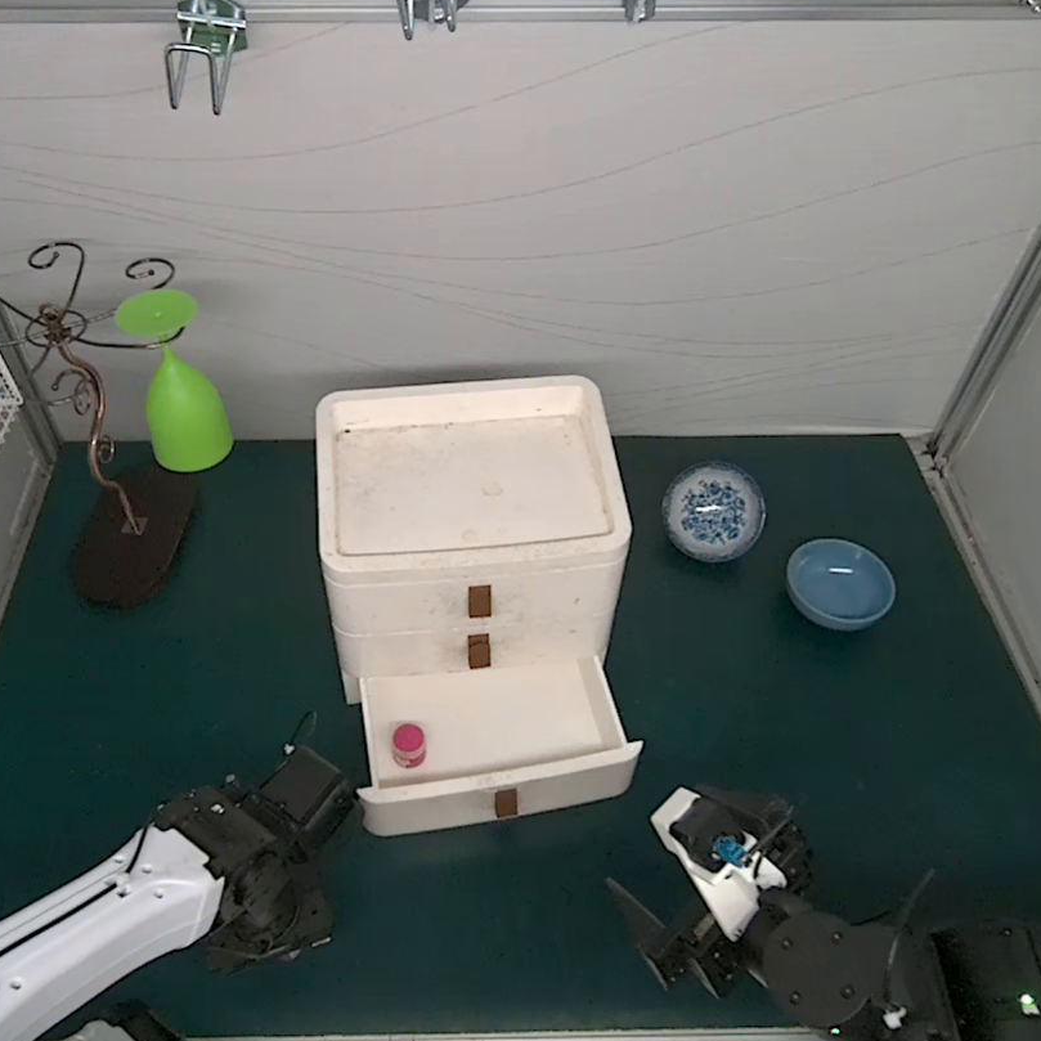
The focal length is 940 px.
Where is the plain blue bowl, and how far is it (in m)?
(844, 584), 1.076 m
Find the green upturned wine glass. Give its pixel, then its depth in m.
(187, 427), 0.945 m
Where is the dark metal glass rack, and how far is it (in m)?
(119, 557), 1.101 m
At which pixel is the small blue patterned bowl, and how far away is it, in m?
(716, 512), 1.138 m
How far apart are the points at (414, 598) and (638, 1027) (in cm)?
40.8
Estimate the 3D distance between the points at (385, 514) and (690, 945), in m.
0.434
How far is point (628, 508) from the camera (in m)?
0.838
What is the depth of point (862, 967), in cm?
48.1
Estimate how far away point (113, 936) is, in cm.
51.8
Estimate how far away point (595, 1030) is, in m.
0.793
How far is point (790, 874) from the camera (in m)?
0.607
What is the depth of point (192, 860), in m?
0.576
